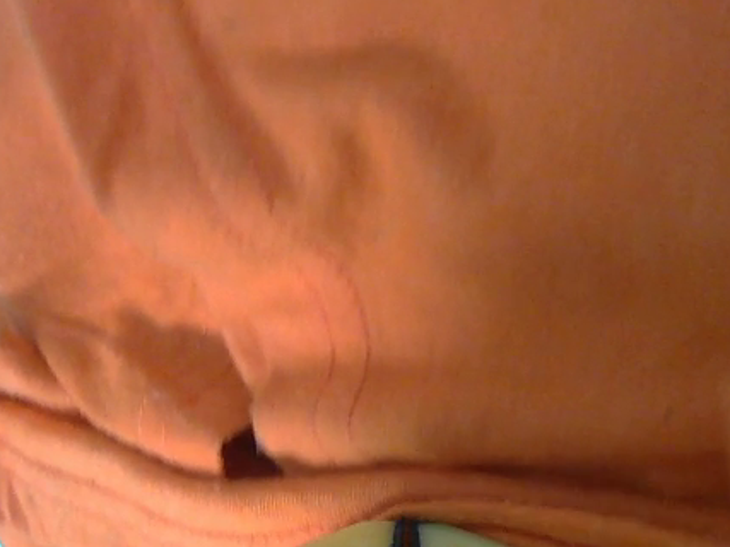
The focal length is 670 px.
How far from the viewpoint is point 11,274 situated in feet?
0.48

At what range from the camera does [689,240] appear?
2.58 inches

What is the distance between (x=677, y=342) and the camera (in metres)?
0.07

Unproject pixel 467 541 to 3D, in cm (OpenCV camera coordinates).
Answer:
(1.3, 3.3, 8.0)

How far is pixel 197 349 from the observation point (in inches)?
4.75

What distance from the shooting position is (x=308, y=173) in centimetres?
8.7

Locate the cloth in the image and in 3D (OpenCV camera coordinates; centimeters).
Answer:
[539,161], at (1.9, -1.2, 7.3)

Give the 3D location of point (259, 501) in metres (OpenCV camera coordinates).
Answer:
(-0.016, 0.036, 0.103)

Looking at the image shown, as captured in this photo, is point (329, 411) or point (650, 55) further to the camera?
point (329, 411)

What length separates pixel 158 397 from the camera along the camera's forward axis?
0.386 feet

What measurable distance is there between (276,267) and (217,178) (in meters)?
0.01

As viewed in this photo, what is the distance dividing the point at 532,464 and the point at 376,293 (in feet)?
0.10

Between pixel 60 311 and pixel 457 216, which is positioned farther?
pixel 60 311

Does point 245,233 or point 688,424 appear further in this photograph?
point 245,233

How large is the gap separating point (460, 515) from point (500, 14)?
0.06 metres

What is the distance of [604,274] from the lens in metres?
0.07

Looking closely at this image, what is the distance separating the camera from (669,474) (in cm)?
7.1

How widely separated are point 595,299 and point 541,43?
0.03 meters
